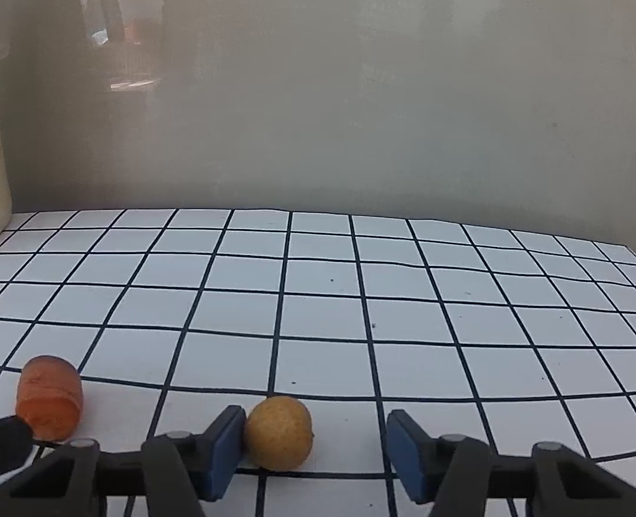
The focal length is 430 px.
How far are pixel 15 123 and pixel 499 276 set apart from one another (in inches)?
17.40

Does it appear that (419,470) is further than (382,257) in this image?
No

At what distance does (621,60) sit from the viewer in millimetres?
311

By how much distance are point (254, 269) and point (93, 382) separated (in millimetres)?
125

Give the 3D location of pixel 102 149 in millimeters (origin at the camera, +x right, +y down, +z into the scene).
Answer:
(-192, -103, 356)

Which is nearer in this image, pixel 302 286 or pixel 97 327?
pixel 97 327

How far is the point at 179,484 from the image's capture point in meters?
0.07

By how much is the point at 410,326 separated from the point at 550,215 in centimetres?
24.5

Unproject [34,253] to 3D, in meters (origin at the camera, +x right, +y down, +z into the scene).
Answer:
(-0.209, -0.010, 0.279)

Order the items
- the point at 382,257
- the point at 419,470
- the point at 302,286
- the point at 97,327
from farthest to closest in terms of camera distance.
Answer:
1. the point at 382,257
2. the point at 302,286
3. the point at 97,327
4. the point at 419,470

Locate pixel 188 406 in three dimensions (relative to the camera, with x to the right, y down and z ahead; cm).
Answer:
(-5.5, 6.1, 17.3)

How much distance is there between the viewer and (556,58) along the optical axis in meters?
0.32

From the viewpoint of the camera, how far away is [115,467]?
0.249ft

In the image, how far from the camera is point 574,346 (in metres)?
0.23

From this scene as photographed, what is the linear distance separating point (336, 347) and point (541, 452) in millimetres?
141

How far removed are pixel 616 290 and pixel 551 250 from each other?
0.07 m

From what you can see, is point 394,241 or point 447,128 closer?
point 394,241

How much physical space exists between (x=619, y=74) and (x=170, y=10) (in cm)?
39.8

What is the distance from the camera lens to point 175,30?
31.4 cm

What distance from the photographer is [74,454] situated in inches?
2.89

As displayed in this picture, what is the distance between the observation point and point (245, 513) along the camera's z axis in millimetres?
130

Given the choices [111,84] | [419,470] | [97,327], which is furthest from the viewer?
[111,84]

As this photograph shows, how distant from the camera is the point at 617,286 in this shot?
0.29 meters
